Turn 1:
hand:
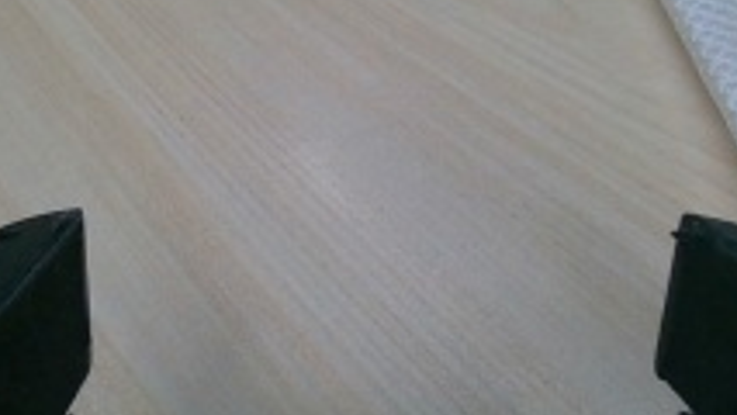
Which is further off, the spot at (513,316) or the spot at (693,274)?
The spot at (513,316)

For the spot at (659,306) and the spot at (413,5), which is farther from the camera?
The spot at (413,5)

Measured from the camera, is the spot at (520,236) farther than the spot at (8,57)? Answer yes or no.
No

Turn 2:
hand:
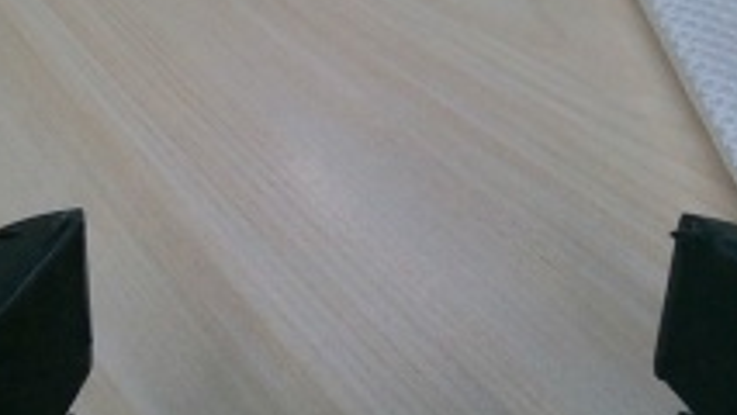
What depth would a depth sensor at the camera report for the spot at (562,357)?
13.8 cm

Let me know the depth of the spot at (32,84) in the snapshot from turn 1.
17.6 cm

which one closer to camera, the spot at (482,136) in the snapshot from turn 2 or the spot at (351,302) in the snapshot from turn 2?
The spot at (351,302) in the snapshot from turn 2

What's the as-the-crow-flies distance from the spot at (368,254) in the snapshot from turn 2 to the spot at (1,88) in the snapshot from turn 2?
10.4 cm

